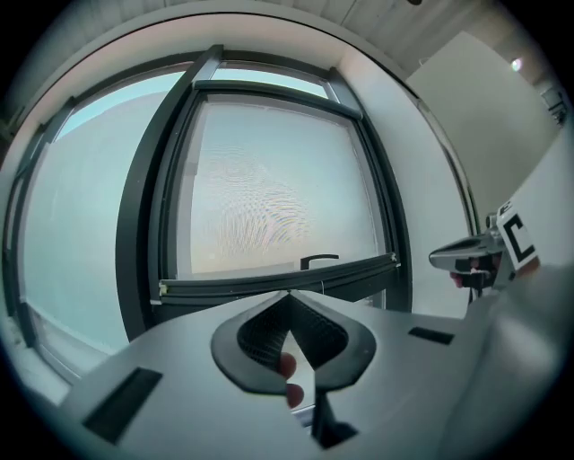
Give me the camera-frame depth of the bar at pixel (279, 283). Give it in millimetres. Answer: The bar at pixel (279, 283) sits about 338 mm away.
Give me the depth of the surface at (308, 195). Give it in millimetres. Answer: The surface at (308, 195) sits about 485 mm away.
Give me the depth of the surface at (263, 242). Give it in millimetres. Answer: The surface at (263, 242) sits about 407 mm away.
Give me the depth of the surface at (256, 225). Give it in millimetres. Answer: The surface at (256, 225) sits about 410 mm away.
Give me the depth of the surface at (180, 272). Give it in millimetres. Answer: The surface at (180, 272) sits about 323 mm away.
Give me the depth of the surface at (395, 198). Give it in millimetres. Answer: The surface at (395, 198) sits about 494 mm away.
